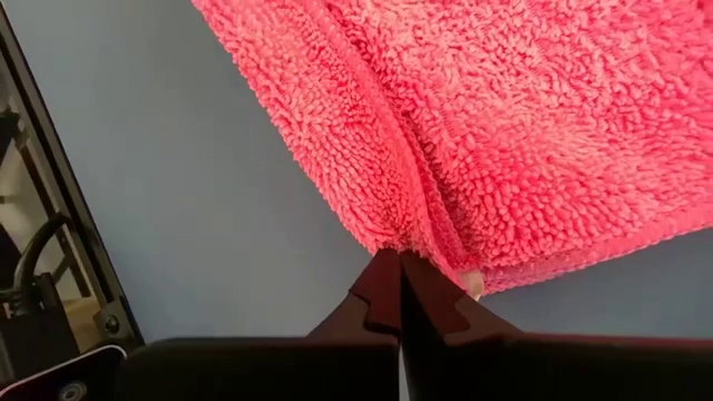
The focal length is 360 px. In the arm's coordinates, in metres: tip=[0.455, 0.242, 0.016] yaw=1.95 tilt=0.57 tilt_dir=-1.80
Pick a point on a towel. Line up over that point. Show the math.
Towel: pixel (494, 123)
Spot straight below the gripper: (395, 261)
Error right in the picture ≈ 0.029 m
Error up in the picture ≈ 0.040 m
Picture right, in the arm's axes = (cos(yaw), sin(yaw)) = (cos(1.95), sin(1.95)) = (-0.370, 0.929)
Picture up, in the arm's axes = (-sin(yaw), cos(yaw)) = (-0.929, -0.370)
Move = error right · picture right + error up · picture up = 0.029 · (-0.370, 0.929) + 0.040 · (-0.929, -0.370) = (-0.048, 0.012) m
Goal = tip + move = (0.455, 0.242) + (-0.048, 0.012) = (0.407, 0.254) m
Distance to move = √((-0.048)² + 0.012²) = 0.049 m
Lined up to begin with (within 0.02 m)? 0.049 ≥ 0.02, so no
